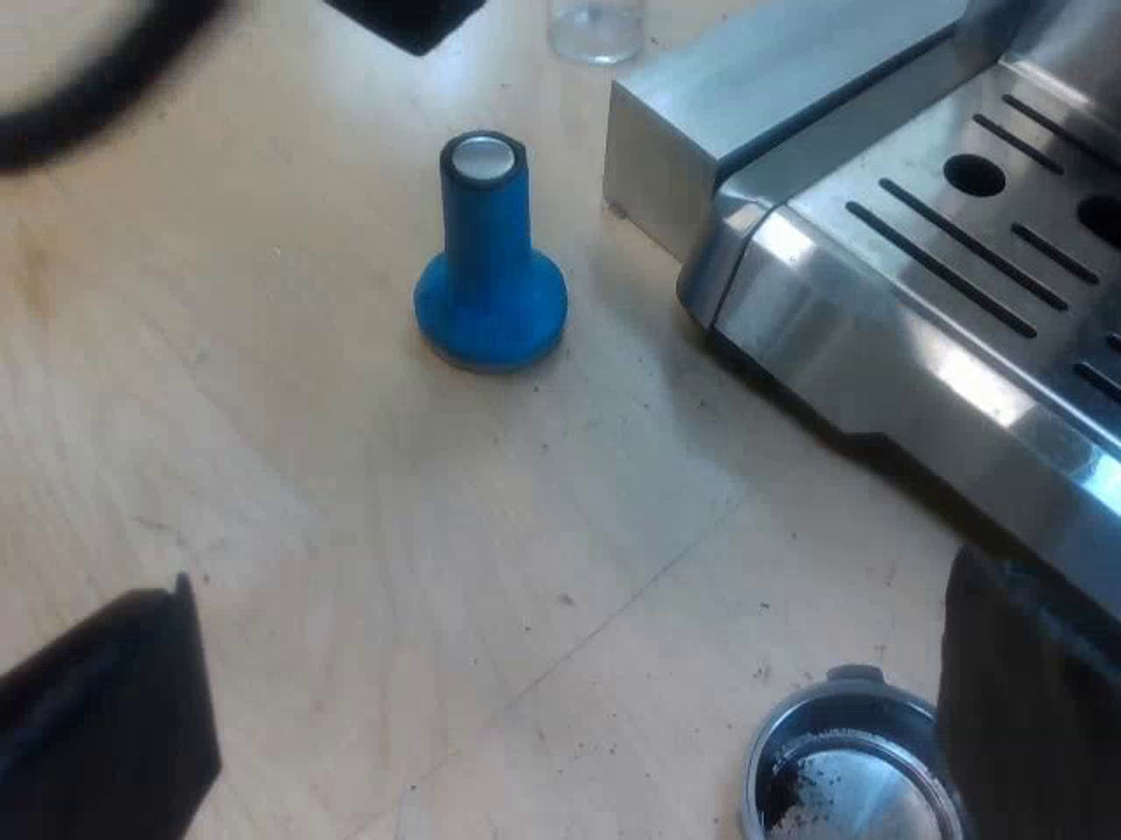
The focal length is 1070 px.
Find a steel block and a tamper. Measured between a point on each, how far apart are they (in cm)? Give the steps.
Steel block: pixel (738, 105), depth ≈ 35.4 cm
Tamper: pixel (491, 263), depth ≈ 32.5 cm
Gap across the image ≈ 9.7 cm
Depth gap = 35.4 - 32.5 = 2.9 cm
Distance = sqrt(gap across the image^2 + depth gap^2) = sqrt(9.7^2 + 2.9^2) = 10.1 cm
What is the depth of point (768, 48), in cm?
37.1
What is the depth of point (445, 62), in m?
0.444
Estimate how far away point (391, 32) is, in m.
0.194
